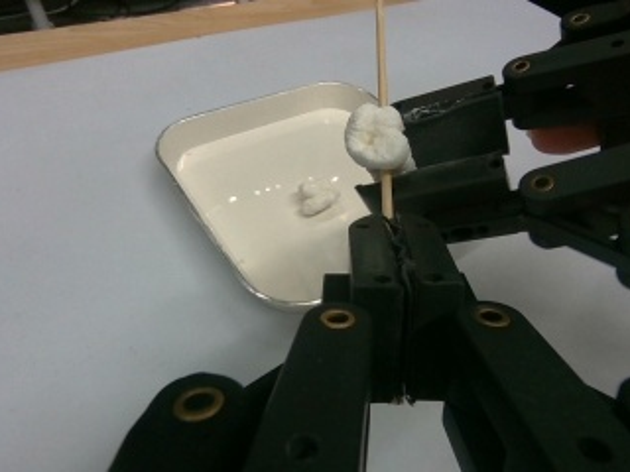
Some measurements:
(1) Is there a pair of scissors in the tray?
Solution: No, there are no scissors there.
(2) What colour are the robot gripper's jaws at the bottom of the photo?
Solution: The gripper's jaws are black.
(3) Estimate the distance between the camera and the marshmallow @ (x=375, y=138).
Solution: 97 millimeters
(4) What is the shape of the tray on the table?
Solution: The tray is roughly rectangular with rounded corners.
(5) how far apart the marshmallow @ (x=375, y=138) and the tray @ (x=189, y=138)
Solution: 195 millimeters
